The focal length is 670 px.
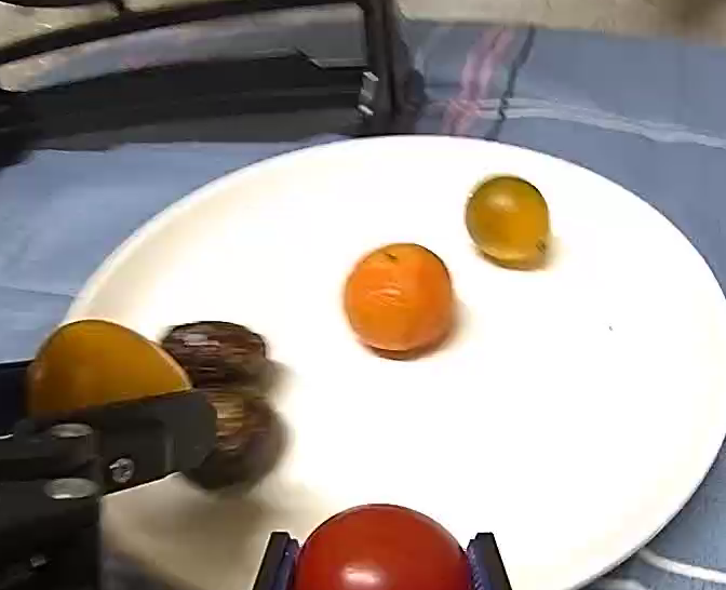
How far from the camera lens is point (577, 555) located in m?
0.160

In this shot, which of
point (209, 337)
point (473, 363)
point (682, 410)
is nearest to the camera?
point (682, 410)

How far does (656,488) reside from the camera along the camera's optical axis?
0.172 m

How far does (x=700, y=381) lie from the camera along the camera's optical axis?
202 millimetres

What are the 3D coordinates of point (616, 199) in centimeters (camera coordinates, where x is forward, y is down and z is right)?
(28.1, -4.5, 11.2)

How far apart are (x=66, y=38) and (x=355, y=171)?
248mm

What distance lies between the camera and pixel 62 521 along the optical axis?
7.8cm

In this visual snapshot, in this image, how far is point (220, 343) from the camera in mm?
225

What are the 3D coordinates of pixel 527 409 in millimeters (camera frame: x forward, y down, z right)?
(230, 40, 59)

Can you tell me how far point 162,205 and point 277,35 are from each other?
27.7 centimetres

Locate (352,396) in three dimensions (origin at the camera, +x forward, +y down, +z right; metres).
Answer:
(0.245, 0.037, -0.004)

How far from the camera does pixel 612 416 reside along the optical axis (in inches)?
8.64

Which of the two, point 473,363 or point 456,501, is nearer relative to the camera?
point 456,501

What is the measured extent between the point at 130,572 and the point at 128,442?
0.102 meters

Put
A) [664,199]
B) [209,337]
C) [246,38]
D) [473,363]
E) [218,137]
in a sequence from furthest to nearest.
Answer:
1. [246,38]
2. [218,137]
3. [664,199]
4. [473,363]
5. [209,337]

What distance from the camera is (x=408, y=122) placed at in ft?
1.352

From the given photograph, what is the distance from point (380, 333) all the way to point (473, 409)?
0.044m

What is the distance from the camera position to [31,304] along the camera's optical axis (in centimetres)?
33.3

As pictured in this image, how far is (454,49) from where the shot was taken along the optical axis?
0.507 meters

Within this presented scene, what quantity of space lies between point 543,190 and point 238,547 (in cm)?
20.8

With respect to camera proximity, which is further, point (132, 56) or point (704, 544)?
point (132, 56)

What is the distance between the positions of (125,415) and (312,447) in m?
0.107

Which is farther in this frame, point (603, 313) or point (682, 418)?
point (603, 313)
